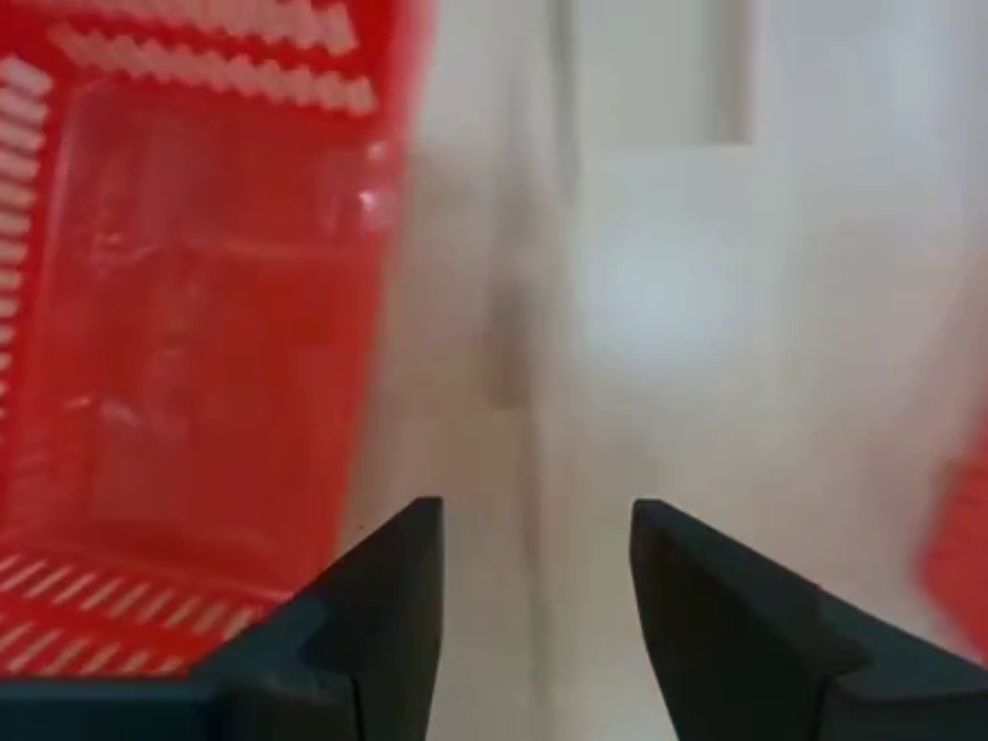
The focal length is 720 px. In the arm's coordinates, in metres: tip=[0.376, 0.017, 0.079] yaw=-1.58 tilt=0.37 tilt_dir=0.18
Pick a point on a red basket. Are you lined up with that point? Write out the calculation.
Red basket: pixel (89, 219)
Going straight down, the gripper lands at: (539, 480)
Offset right in the image ~ -0.121 m
Offset up in the image ~ 0.071 m
Image right, in the arm's axes = (cos(yaw), sin(yaw)) = (cos(-1.58), sin(-1.58)) = (-0.009, -1.000)
Image up, in the arm's axes = (-sin(yaw), cos(yaw)) = (1.000, -0.009)
Move = offset right * image right + offset up * image up = -0.121 * (-0.009, -1.000) + 0.071 * (1.000, -0.009) = (0.072, 0.120) m
Goal = tip + move = (0.376, 0.017) + (0.072, 0.120) = (0.448, 0.137) m
Length of the move = sqrt(0.072**2 + 0.120**2) = 0.140 m
Lined up (within 0.02 m)? 0.140 >= 0.02, so no
